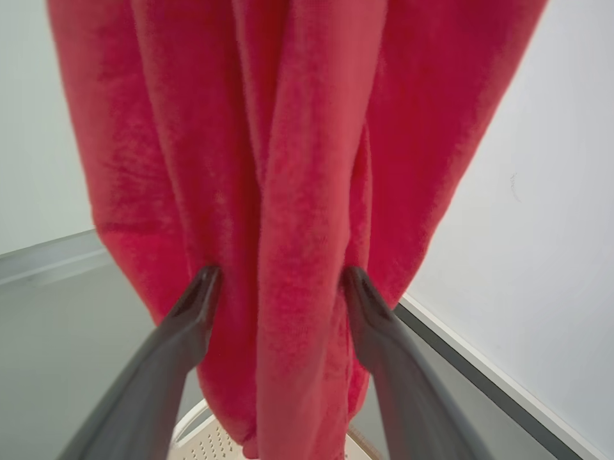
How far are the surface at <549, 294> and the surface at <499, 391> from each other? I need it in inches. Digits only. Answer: 8.3
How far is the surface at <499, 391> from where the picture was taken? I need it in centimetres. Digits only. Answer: 55.4
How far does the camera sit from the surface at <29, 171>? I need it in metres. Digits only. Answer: 0.516
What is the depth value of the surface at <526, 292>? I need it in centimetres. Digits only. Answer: 50.4
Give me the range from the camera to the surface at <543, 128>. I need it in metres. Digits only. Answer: 0.428
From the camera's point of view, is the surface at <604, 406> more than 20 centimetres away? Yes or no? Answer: Yes
